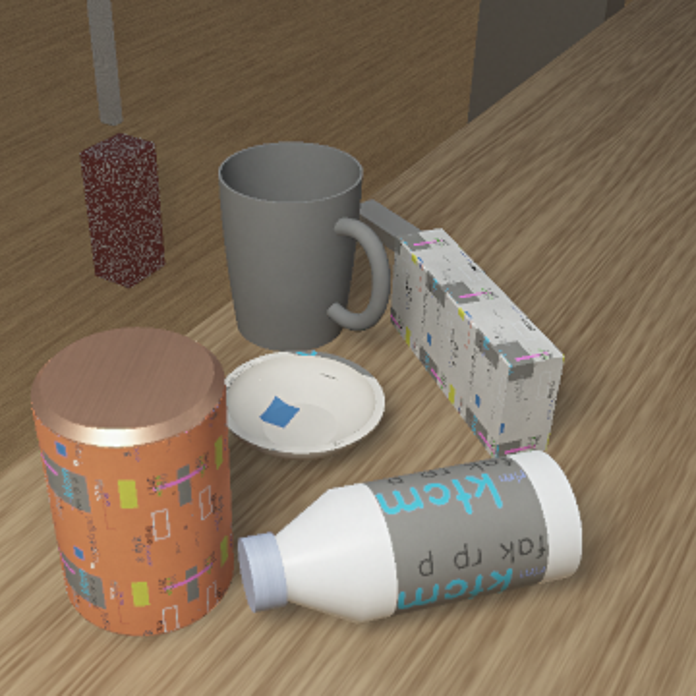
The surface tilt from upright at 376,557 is 41 deg.
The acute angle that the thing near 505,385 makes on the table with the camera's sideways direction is 69 deg.
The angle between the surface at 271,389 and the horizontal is 37 deg.
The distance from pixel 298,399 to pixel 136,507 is 184 millimetres.
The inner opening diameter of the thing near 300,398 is 76 millimetres.
